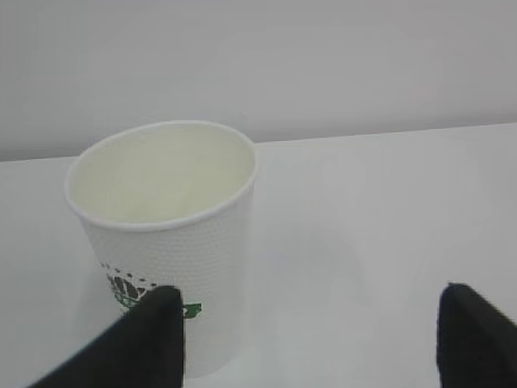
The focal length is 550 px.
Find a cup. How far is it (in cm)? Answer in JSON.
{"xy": [159, 194], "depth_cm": 29.7}
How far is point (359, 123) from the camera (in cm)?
53.2
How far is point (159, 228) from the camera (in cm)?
21.8
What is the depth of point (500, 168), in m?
0.463
